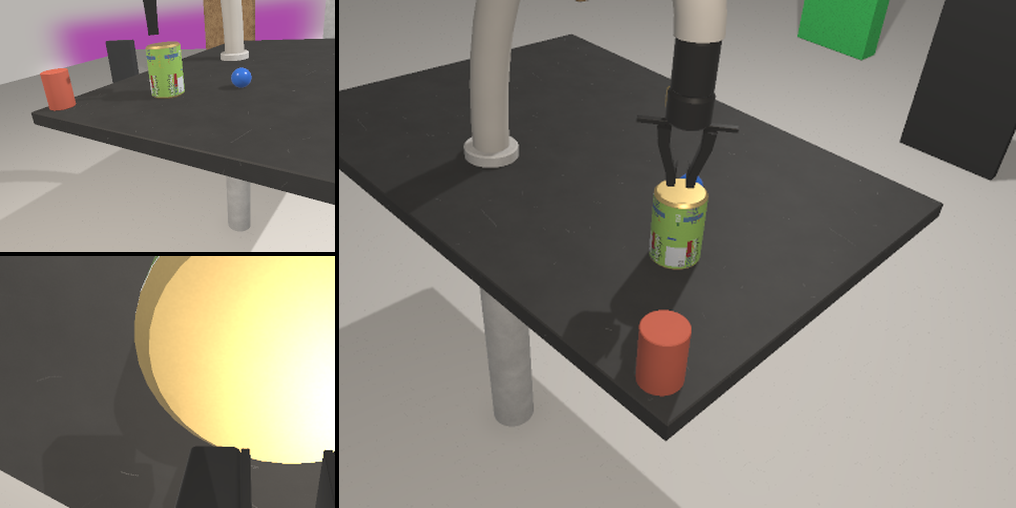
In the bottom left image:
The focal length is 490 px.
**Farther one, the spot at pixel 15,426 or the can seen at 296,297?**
The spot at pixel 15,426.

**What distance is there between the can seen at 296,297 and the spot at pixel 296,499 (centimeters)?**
22.6cm.

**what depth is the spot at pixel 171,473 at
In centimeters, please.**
29.8cm.

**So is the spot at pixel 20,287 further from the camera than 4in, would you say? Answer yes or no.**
Yes.

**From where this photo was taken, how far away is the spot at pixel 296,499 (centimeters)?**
29.8cm.

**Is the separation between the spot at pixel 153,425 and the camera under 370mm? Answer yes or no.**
Yes.

